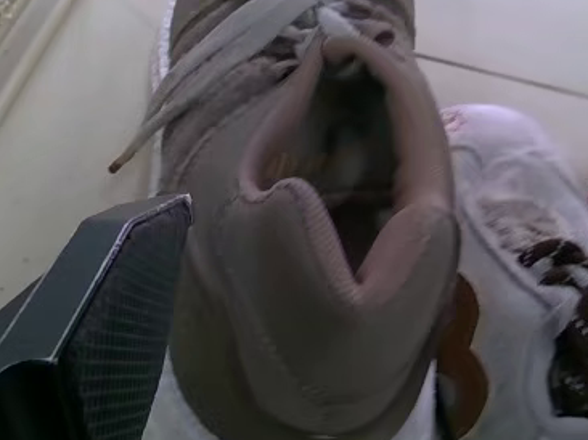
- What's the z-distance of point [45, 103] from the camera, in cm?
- 24.6 centimeters
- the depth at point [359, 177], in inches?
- 5.4 inches
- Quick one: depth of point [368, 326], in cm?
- 10.0 centimeters
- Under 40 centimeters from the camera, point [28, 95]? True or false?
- true
